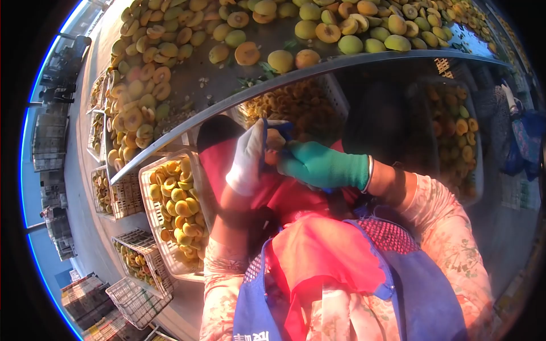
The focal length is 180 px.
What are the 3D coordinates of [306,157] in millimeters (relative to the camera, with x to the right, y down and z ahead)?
(29, -21, 260)

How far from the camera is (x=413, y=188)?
22.2 centimetres

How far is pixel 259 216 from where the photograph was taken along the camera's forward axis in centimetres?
31.5

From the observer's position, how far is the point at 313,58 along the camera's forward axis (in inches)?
12.37

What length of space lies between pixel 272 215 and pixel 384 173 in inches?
8.43

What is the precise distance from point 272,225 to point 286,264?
0.425ft

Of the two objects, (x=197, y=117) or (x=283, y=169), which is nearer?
(x=283, y=169)

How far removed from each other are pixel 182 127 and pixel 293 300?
0.395 metres

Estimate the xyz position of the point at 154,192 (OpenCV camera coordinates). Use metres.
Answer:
(-0.538, 0.083, 0.560)

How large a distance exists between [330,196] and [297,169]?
0.089 meters

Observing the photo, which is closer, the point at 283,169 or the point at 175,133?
the point at 283,169

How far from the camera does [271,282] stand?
0.625 ft

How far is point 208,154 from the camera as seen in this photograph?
0.375 m

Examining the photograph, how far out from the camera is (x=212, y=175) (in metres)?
0.389

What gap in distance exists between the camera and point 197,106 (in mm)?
382

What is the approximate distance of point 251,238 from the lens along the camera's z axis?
307 mm

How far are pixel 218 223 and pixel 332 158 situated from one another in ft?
0.773

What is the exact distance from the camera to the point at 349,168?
0.804 feet

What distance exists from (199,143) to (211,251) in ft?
0.886

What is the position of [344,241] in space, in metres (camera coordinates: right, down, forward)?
(0.069, 0.084, 0.191)
